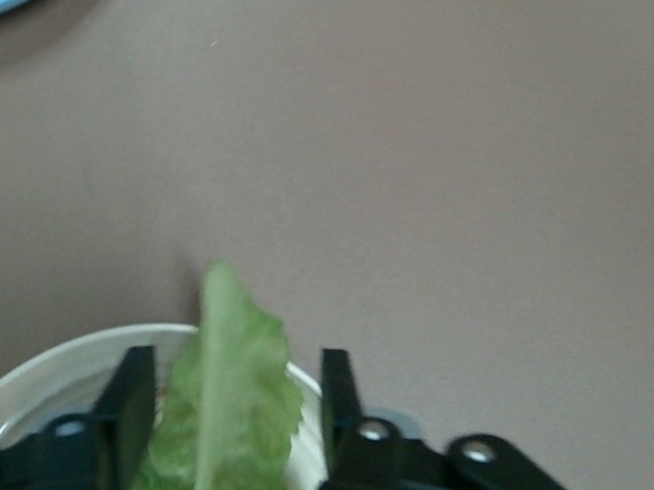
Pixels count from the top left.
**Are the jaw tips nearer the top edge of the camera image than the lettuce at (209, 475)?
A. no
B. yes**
B

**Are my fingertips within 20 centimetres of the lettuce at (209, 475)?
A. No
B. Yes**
B

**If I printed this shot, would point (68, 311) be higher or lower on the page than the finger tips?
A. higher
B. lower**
A

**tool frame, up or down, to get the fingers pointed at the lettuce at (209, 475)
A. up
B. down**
B

